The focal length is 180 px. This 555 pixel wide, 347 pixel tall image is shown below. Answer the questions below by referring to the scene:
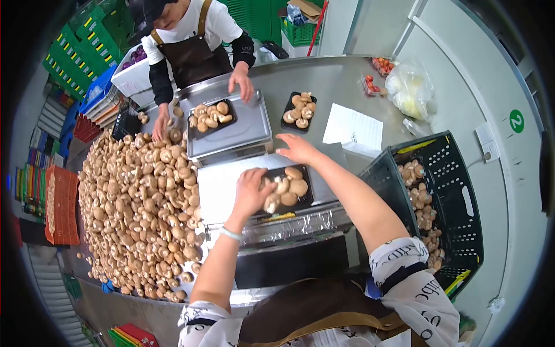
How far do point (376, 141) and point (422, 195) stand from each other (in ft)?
0.99

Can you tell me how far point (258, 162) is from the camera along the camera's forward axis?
0.52 metres

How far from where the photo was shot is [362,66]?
776 millimetres

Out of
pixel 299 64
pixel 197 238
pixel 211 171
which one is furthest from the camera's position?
pixel 299 64

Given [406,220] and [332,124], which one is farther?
[332,124]

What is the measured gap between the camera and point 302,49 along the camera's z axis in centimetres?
103.7

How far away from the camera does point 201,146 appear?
1.909 feet

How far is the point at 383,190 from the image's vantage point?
1.600 ft

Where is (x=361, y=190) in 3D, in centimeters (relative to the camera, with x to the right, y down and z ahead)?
(16.6, 3.6, 34.7)

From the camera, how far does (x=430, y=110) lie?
1.800ft

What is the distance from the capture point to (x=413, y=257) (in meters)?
0.21

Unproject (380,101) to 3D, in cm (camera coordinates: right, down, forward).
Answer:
(49.3, -35.6, 74.6)

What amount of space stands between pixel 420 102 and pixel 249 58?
2.345 ft

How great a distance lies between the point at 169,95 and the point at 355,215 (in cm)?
83.1

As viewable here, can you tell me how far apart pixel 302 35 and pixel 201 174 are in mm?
1091

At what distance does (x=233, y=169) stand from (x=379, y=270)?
0.45 meters

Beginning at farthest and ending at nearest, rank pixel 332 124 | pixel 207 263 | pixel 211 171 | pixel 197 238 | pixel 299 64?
pixel 299 64 > pixel 332 124 > pixel 197 238 > pixel 211 171 > pixel 207 263

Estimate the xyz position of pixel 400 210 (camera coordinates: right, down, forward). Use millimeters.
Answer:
(325, 102, 404)

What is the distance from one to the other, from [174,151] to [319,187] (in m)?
0.55

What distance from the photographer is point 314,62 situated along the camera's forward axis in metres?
0.78

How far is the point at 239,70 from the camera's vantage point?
1.788 ft

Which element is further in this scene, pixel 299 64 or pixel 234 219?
pixel 299 64

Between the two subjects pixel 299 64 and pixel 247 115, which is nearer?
pixel 247 115
